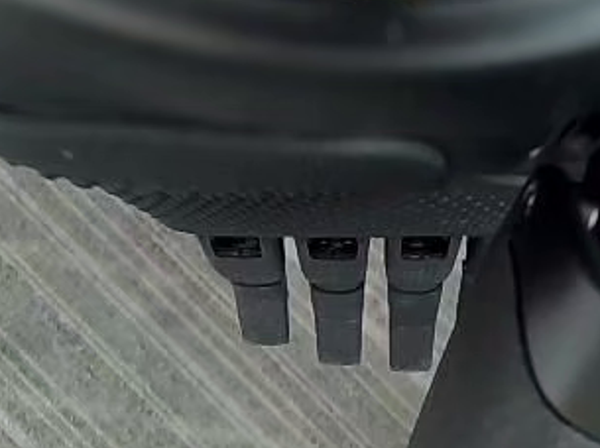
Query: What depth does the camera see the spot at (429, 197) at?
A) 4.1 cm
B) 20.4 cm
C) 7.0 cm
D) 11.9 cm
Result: C)
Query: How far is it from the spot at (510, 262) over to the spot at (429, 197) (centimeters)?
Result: 1.5 cm
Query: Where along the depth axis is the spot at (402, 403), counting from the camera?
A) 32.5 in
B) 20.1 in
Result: B)
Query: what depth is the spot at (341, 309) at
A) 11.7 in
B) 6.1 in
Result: B)
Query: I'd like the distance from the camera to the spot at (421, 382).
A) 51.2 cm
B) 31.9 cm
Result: A)
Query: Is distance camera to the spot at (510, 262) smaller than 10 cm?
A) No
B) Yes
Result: B)
